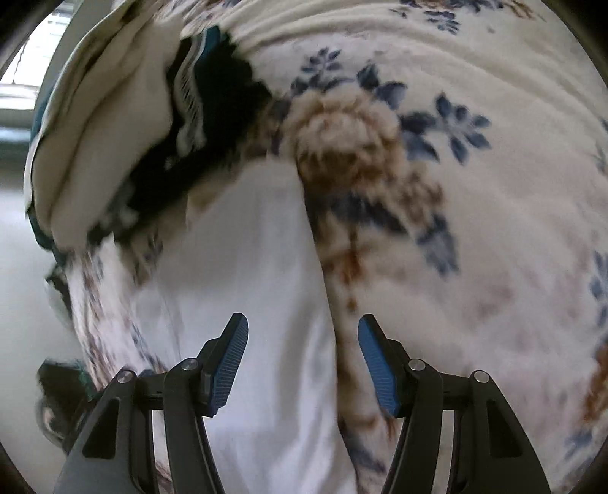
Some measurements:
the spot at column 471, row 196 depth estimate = 5 in
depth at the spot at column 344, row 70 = 6 in
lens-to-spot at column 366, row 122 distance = 6 in
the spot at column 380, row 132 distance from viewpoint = 6 in
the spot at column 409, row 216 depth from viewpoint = 6 in
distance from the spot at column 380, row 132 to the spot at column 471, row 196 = 3 in
